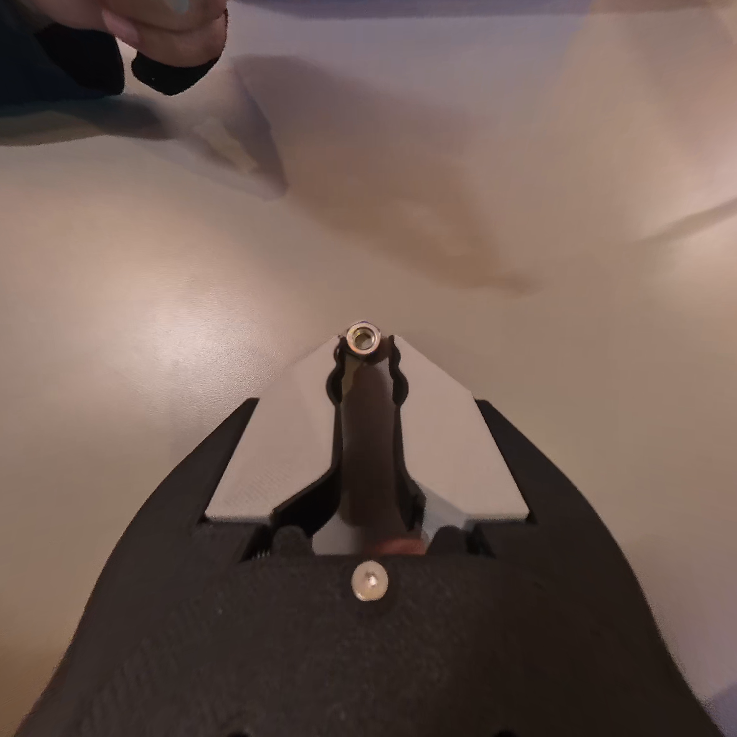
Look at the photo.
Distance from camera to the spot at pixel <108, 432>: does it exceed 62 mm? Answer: Yes.
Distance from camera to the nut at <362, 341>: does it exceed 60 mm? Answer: Yes.
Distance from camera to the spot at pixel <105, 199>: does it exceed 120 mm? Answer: Yes.
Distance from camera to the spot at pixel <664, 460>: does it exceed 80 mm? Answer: Yes.
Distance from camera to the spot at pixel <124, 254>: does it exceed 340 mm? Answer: No.
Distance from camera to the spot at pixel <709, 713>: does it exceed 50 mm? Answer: Yes.
